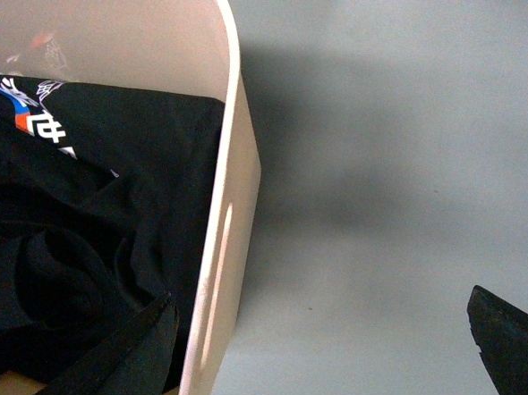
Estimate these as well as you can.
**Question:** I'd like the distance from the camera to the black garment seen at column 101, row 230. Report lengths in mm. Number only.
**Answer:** 288

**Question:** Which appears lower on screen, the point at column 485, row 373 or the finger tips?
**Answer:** the point at column 485, row 373

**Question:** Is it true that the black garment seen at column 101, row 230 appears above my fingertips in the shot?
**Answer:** yes

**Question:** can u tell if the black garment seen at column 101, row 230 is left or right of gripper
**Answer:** left

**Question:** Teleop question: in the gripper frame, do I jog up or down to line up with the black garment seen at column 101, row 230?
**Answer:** down

